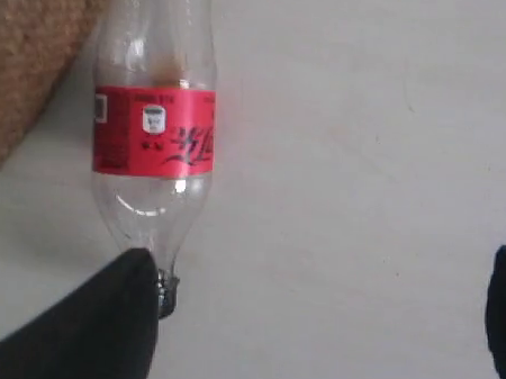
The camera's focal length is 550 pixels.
The left/right displacement of the red-label bottle relative to the tool tip is 3 in to the left.
Ignoring sideways offset, the red-label bottle is ahead of the fingertips along the approach axis by 6 in.
